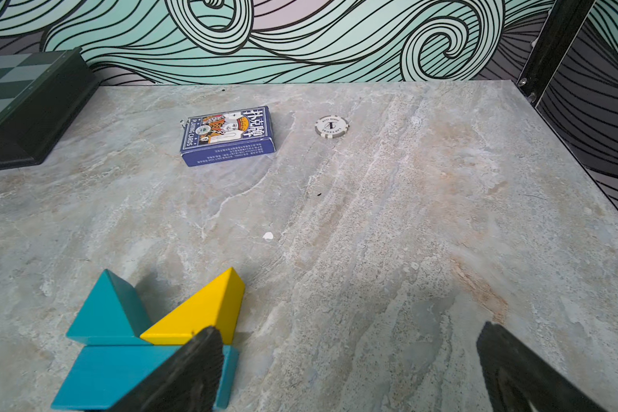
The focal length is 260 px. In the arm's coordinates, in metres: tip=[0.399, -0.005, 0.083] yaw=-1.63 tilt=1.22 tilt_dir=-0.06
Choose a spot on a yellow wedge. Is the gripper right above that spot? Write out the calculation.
Yellow wedge: pixel (204, 311)
Spot straight below the gripper: (346, 403)
Offset right in the picture ≈ -0.087 m
Offset up in the picture ≈ 0.039 m
Picture right, in the arm's axes = (cos(yaw), sin(yaw)) = (cos(-1.63), sin(-1.63)) = (-0.059, -0.998)
Picture up, in the arm's axes = (-sin(yaw), cos(yaw)) = (0.998, -0.059)
Move = offset right · picture right + offset up · picture up = -0.087 · (-0.059, -0.998) + 0.039 · (0.998, -0.059) = (0.044, 0.085) m
New position = tip + move = (0.399, -0.005) + (0.044, 0.085) = (0.443, 0.080) m
Length of the move = √(0.044² + 0.085²) = 0.096 m
Lined up (within 0.02 m)? 0.096 ≥ 0.02, so no
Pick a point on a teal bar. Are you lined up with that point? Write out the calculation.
Teal bar: pixel (107, 375)
Spot straight below the gripper: (346, 403)
Offset right in the picture ≈ -0.132 m
Offset up in the picture ≈ 0.007 m
Picture right, in the arm's axes = (cos(yaw), sin(yaw)) = (cos(-1.63), sin(-1.63)) = (-0.059, -0.998)
Picture up, in the arm's axes = (-sin(yaw), cos(yaw)) = (0.998, -0.059)
Move = offset right · picture right + offset up · picture up = -0.132 · (-0.059, -0.998) + 0.007 · (0.998, -0.059) = (0.015, 0.131) m
New position = tip + move = (0.399, -0.005) + (0.015, 0.131) = (0.414, 0.126) m
Length of the move = √(0.015² + 0.131²) = 0.132 m
Lined up (within 0.02 m)? 0.132 ≥ 0.02, so no
